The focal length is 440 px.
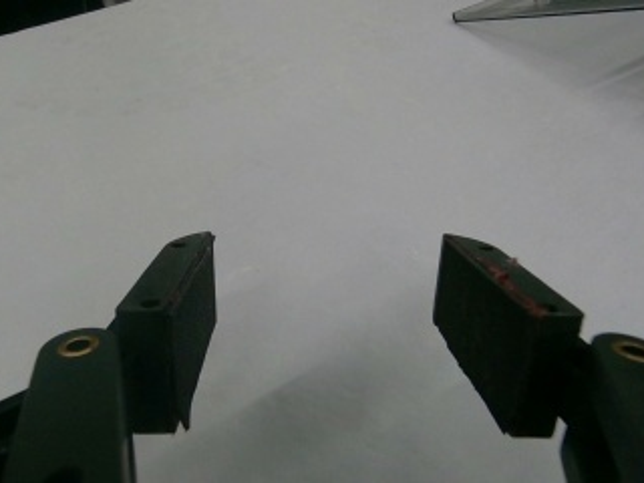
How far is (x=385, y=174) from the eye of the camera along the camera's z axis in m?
0.185

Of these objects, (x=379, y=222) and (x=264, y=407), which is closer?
(x=264, y=407)

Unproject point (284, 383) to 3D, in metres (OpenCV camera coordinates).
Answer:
(-0.011, 0.040, 0.123)

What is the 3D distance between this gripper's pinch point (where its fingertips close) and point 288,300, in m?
0.033

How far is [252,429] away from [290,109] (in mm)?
159

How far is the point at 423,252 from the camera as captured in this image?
15.6cm

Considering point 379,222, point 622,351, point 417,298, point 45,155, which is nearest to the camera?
point 622,351

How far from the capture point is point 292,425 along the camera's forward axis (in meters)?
0.115

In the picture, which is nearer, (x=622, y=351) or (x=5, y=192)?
(x=622, y=351)

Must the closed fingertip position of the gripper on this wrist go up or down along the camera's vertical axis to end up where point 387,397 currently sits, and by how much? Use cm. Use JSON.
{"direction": "down", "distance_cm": 3.5}

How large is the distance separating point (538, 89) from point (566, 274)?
0.120m

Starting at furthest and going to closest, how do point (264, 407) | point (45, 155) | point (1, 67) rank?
point (1, 67) > point (45, 155) > point (264, 407)

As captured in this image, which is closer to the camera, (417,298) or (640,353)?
(640,353)

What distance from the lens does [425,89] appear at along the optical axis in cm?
23.0

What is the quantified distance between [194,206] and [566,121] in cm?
17.0

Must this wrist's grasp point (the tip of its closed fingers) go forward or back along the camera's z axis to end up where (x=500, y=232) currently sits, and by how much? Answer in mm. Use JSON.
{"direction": "forward", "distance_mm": 48}

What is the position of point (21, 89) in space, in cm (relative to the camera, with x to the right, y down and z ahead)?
(-18.3, -9.3, 24.9)

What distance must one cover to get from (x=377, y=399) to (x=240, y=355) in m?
0.041

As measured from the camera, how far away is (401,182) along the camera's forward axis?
0.182 metres

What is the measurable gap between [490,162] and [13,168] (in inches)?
8.55

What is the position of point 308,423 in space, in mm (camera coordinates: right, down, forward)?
(-4, 48, 116)

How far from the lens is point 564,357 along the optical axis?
0.072 m

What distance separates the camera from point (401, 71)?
244mm

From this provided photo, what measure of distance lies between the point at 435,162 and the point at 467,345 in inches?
4.51

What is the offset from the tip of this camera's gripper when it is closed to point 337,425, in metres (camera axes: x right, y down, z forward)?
(0.004, 0.041, 0.002)

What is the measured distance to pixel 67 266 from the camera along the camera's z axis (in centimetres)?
15.4

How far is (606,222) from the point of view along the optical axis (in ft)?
0.537
